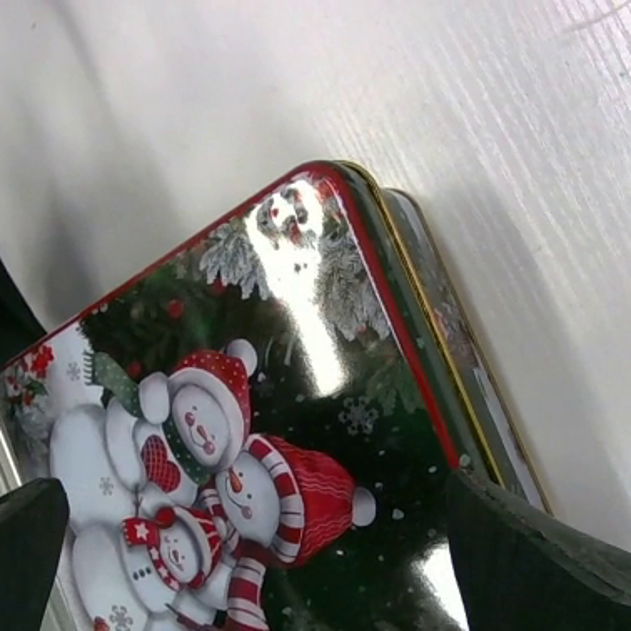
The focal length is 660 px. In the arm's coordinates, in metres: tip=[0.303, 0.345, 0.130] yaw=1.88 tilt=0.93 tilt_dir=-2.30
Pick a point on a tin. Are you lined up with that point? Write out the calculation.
Tin: at (252, 421)
Where the gripper would land if lowered straight down: (336, 459)
Offset right in the picture ~ -0.028 m
Offset up in the picture ~ 0.009 m
Picture right, in the arm's axes = (cos(yaw), sin(yaw)) = (cos(1.88), sin(1.88)) = (-0.304, 0.953)
Picture up, in the arm's axes = (-sin(yaw), cos(yaw)) = (-0.953, -0.304)
Move = offset right * picture right + offset up * picture up = -0.028 * (-0.304, 0.953) + 0.009 * (-0.953, -0.304) = (0.000, -0.029) m
New position = tip + move = (0.303, 0.345) + (0.000, -0.029) = (0.303, 0.316) m
Distance to move = sqrt(0.000**2 + (-0.029)**2) = 0.029 m
Lined up (within 0.02 m)? 0.029 >= 0.02, so no
